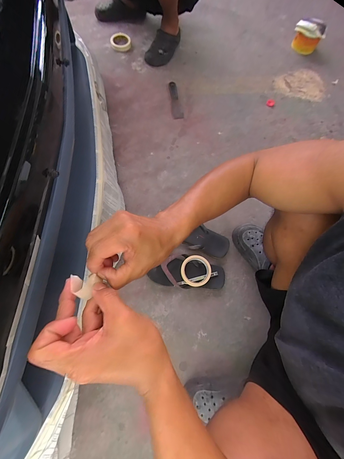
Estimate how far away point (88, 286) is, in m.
0.23
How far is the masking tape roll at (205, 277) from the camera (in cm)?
65.9
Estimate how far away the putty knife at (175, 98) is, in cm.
91.5
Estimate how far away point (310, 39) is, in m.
1.12
